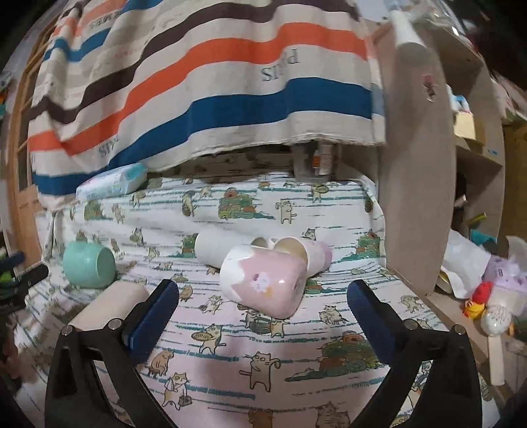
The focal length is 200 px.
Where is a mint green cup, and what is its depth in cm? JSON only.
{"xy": [99, 262], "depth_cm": 26.5}
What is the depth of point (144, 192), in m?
0.398
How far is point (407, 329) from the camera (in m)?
0.058
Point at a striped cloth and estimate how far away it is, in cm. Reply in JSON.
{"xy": [163, 84], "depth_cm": 34.4}
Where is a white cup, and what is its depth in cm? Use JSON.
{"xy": [315, 253], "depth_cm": 32.7}
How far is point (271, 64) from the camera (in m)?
0.334
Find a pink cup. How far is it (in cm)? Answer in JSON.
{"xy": [264, 280], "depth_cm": 22.0}
